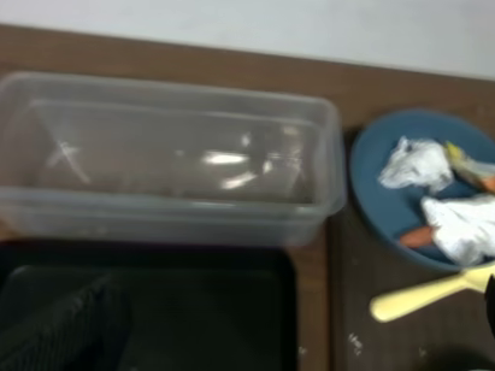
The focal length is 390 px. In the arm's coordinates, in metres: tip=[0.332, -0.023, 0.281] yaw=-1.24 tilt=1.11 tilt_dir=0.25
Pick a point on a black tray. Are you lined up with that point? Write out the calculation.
Black tray: pixel (211, 294)
Where the gripper would land if it went straight down: below the picture
Error right in the picture ≈ -0.040 m
Error up in the picture ≈ 0.084 m
Picture right, in the arm's axes = (cos(yaw), sin(yaw)) = (cos(-1.24), sin(-1.24)) = (0.325, -0.946)
Picture up, in the arm's axes = (-sin(yaw), cos(yaw)) = (0.946, 0.325)
Move = error right × picture right + error up × picture up = -0.040 × (0.325, -0.946) + 0.084 × (0.946, 0.325) = (0.066, 0.065) m
Goal = tip + move = (0.332, -0.023) + (0.066, 0.065) = (0.398, 0.042) m
Length of the move = √(0.066² + 0.065²) = 0.093 m
Lined up (within 0.02 m)? 0.093 ≥ 0.02, so no
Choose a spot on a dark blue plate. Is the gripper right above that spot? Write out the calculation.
Dark blue plate: pixel (390, 206)
Where the gripper would land if it went straight down: below the picture
Error right in the picture ≈ 0.147 m
Error up in the picture ≈ 0.195 m
Picture right, in the arm's axes = (cos(yaw), sin(yaw)) = (cos(-1.24), sin(-1.24)) = (0.325, -0.946)
Picture up, in the arm's axes = (-sin(yaw), cos(yaw)) = (0.946, 0.325)
Move = error right × picture right + error up × picture up = 0.147 × (0.325, -0.946) + 0.195 × (0.946, 0.325) = (0.232, -0.076) m
Goal = tip + move = (0.332, -0.023) + (0.232, -0.076) = (0.564, -0.099) m
Length of the move = √(0.232² + (-0.076)²) = 0.244 m
Lined up (within 0.02 m)? 0.244 ≥ 0.02, so no
